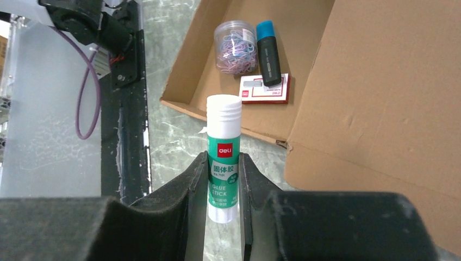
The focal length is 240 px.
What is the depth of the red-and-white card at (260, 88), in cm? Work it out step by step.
Actual span ≈ 6.9 cm
Endpoints: (240, 88), (288, 88)
Apparent span = 288 - 240 = 48 px
Depth = focal length × actual span / apparent span = 240 × 6.9 / 48 = 34.5 cm
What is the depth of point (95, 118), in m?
0.412
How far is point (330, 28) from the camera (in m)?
0.254
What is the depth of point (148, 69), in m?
0.452
